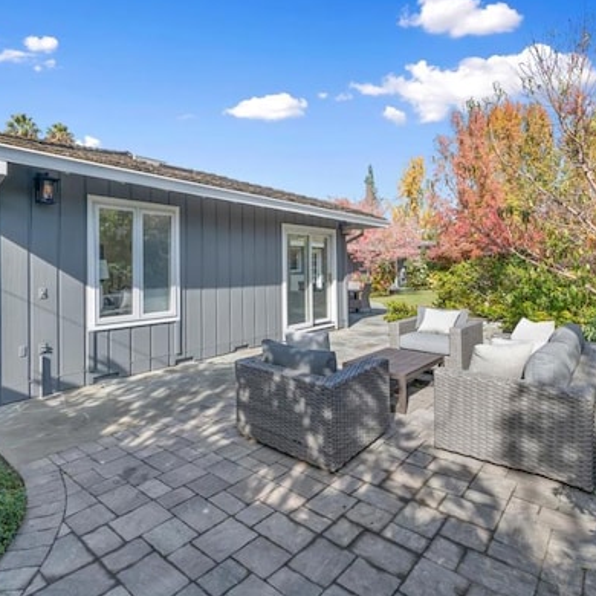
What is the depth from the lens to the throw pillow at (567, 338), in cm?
388.8
